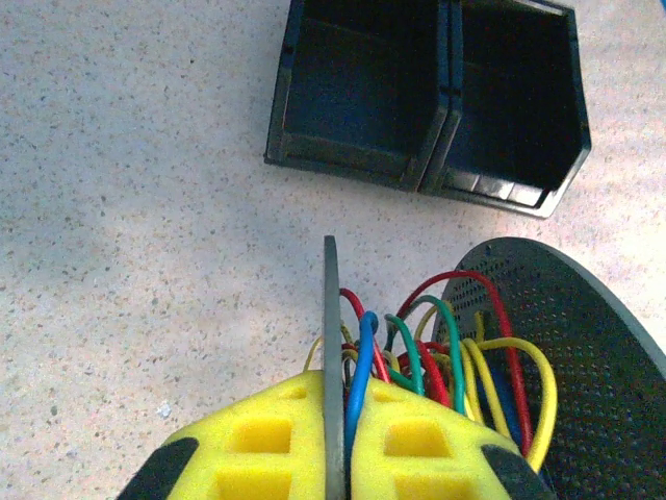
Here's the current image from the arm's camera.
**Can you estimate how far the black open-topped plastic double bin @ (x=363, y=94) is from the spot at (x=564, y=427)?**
12.5 inches

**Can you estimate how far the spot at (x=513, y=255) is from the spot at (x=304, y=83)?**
10.7 inches

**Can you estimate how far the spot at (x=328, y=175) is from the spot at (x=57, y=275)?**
8.2 inches

